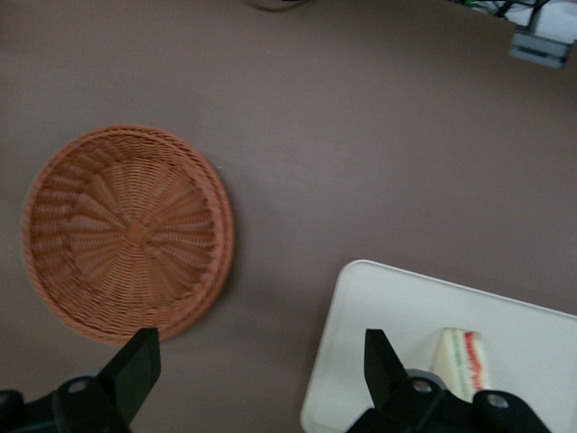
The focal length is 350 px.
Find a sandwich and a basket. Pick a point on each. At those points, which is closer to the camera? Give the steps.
Sandwich: at (462, 362), depth ≈ 46.1 cm
Basket: at (126, 231), depth ≈ 50.8 cm
Compare the depths: 46.1 < 50.8
Closer to the camera: sandwich
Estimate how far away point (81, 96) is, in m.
0.52
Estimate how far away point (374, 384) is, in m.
0.13
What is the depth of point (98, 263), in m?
0.51
